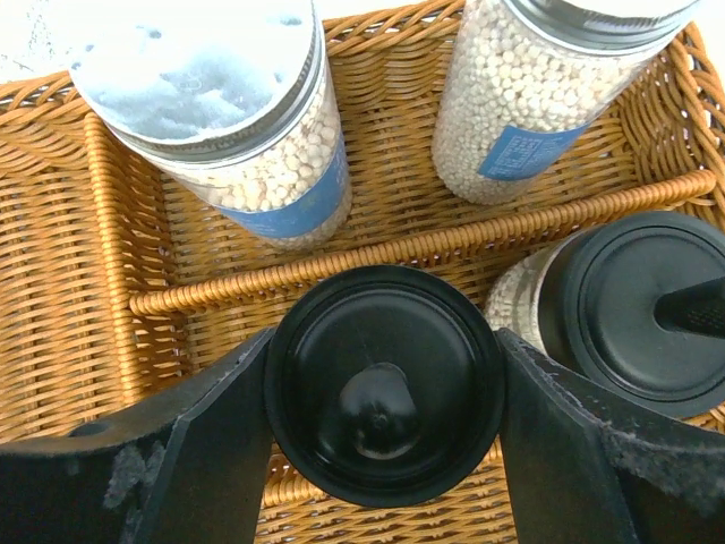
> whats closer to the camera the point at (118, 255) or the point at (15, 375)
The point at (118, 255), I think.
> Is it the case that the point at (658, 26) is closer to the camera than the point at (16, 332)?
Yes.
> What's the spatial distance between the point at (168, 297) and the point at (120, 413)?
approx 12.6 cm
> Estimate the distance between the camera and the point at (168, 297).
It's about 20.3 cm away.
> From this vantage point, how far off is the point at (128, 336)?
It's roughly 20.0 cm from the lens.
